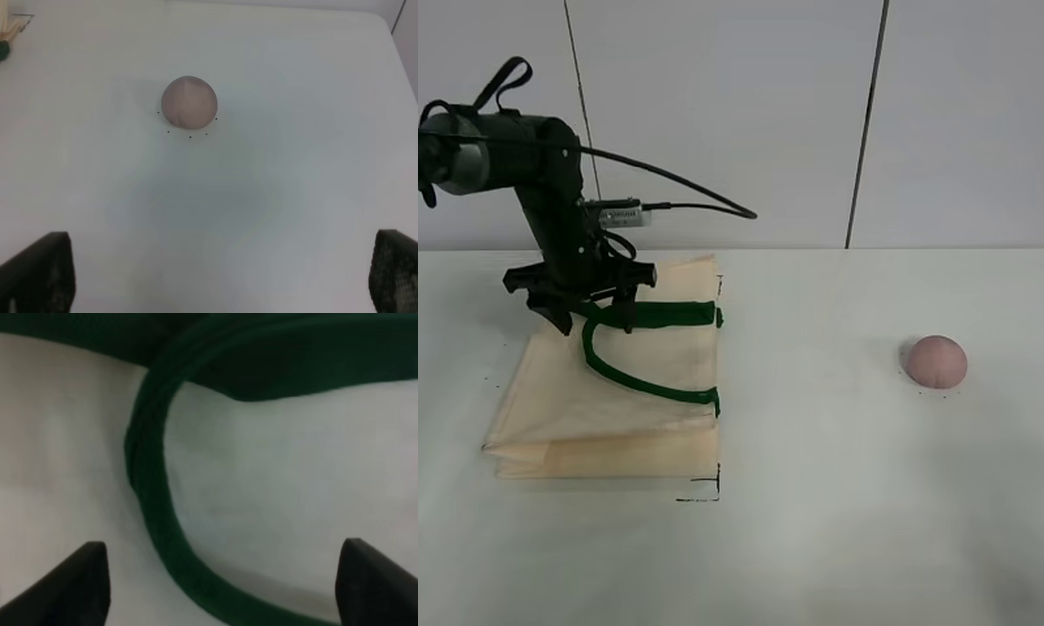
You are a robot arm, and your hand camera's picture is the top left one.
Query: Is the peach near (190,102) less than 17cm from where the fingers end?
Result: nope
